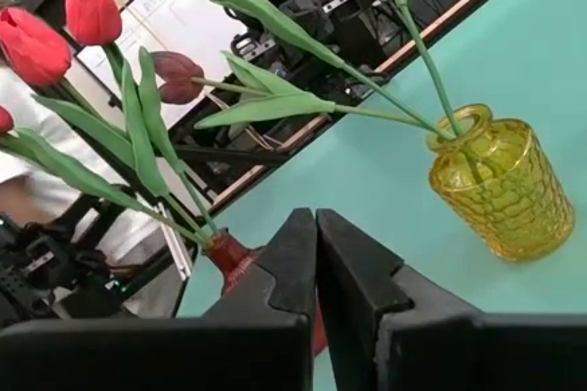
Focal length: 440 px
Placing cropped thumbnails of the yellow vase at pixel x=493, y=179 and the leaf at pixel x=300, y=104 side by side in their original left-to-right order, which would be at the right end, the yellow vase at pixel x=493, y=179 or the leaf at pixel x=300, y=104?
[A] the leaf
[B] the yellow vase
Answer:
B
From the camera's view, does putting your hand on the left side of the red vase at pixel x=231, y=257 and pushing move the red vase at pixel x=231, y=257 toward the yellow vase at pixel x=493, y=179?
[A] yes
[B] no
Answer:
A
Printing this photo line by line beginning at the top, would the yellow vase at pixel x=493, y=179 start printing earlier than the leaf at pixel x=300, y=104?
[A] no
[B] yes
Answer:
A
